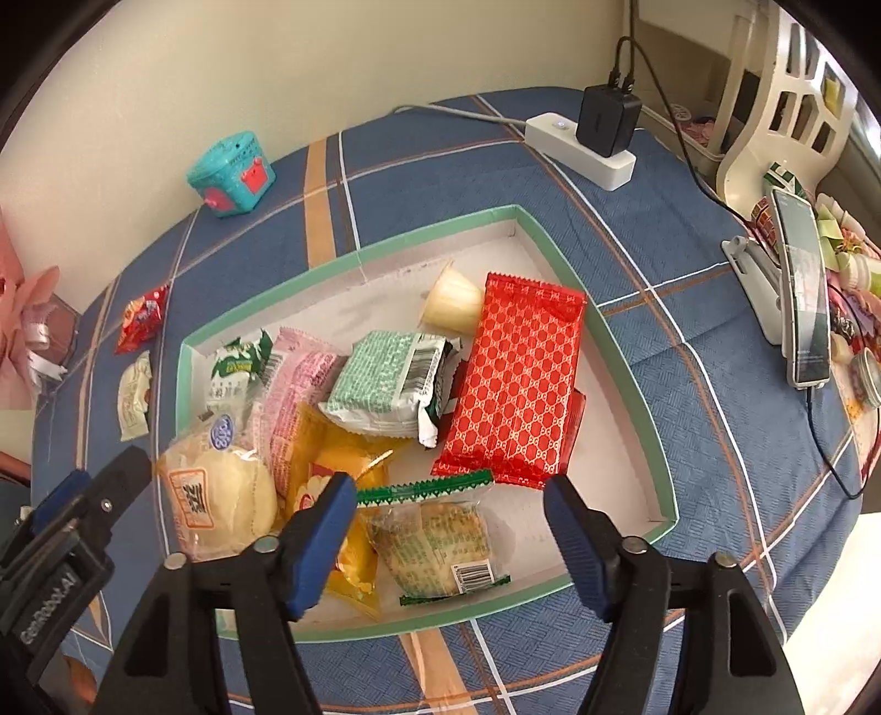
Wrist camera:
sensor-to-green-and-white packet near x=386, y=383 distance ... 16.3 centimetres
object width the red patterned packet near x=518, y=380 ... 6.3 centimetres
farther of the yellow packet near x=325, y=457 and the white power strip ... The white power strip
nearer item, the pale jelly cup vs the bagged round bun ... The bagged round bun
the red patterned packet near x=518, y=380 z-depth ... 16.1 centimetres
